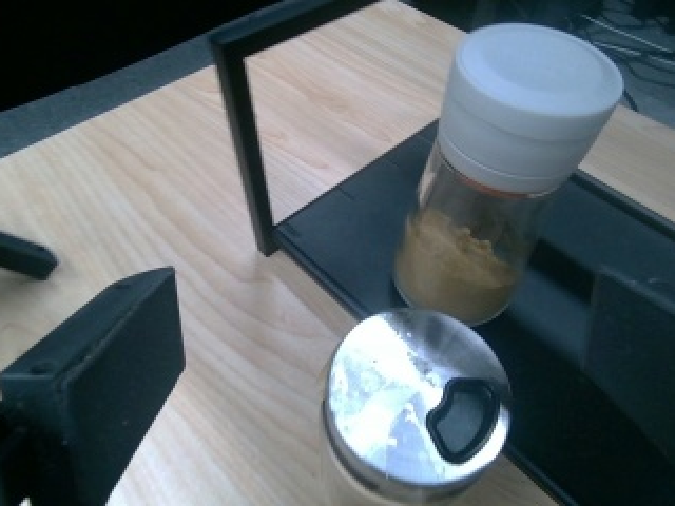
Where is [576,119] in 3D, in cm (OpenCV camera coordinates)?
(7.5, -4.2, 14.2)

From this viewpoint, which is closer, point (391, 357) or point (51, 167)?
point (391, 357)

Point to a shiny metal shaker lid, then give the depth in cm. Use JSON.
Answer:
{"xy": [416, 405], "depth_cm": 12.8}

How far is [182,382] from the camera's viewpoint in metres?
0.24

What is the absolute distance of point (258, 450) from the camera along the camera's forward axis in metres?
0.22

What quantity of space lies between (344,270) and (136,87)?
1.29 metres

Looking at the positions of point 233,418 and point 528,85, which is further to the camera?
point 233,418

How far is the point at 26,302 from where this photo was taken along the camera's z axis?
265 mm

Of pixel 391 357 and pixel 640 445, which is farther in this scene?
pixel 640 445

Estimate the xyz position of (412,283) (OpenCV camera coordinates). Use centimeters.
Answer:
(3.8, 1.6, 23.3)

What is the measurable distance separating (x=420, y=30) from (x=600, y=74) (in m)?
0.37

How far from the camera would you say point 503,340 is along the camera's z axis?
0.24 meters

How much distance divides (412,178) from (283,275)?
0.11 m

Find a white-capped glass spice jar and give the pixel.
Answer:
(498, 169)

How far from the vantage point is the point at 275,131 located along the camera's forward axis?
366 millimetres

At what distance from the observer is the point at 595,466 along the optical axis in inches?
8.08

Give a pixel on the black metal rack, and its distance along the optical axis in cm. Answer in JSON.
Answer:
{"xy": [241, 127], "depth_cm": 21.1}

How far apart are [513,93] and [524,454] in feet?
0.52

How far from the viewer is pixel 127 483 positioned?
0.680ft

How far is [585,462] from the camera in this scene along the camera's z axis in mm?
206
